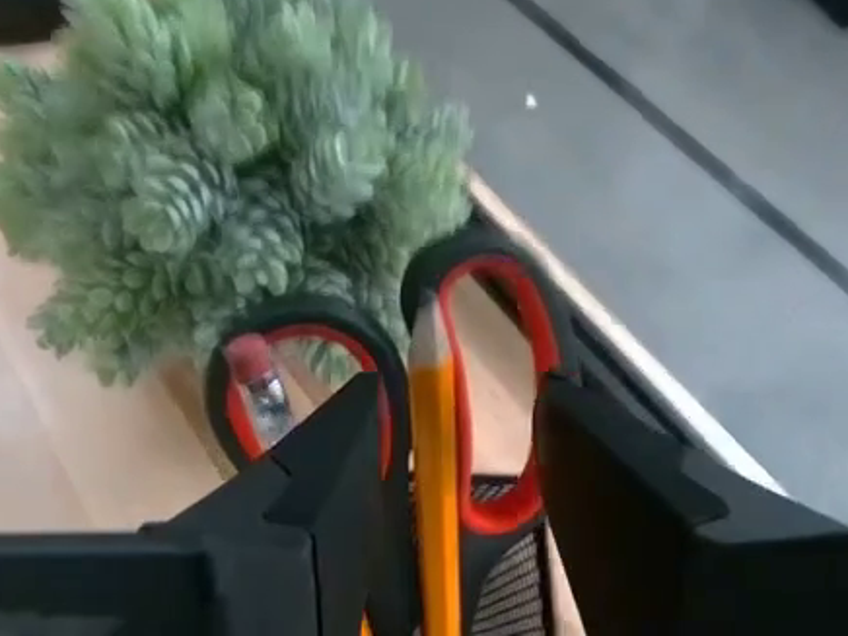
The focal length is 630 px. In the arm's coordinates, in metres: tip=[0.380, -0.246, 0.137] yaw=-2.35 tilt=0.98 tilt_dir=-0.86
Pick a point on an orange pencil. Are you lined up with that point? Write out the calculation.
Orange pencil: at (432, 461)
Where the gripper would land if lowered straight down: (460, 413)
Offset right in the image ≈ -0.004 m
Offset up in the image ≈ -0.007 m
Image right, in the arm's axes = (cos(yaw), sin(yaw)) = (cos(-2.35), sin(-2.35)) = (-0.703, -0.711)
Image up, in the arm's axes = (-sin(yaw), cos(yaw)) = (0.711, -0.703)
Move = offset right * image right + offset up * image up = -0.004 * (-0.703, -0.711) + (-0.007) * (0.711, -0.703) = (-0.002, 0.008) m
New position = tip + move = (0.380, -0.246) + (-0.002, 0.008) = (0.378, -0.238) m
Length of the move = sqrt((-0.002)^2 + 0.008^2) = 0.008 m
Lined up (within 0.02 m)? 0.008 < 0.02, so yes
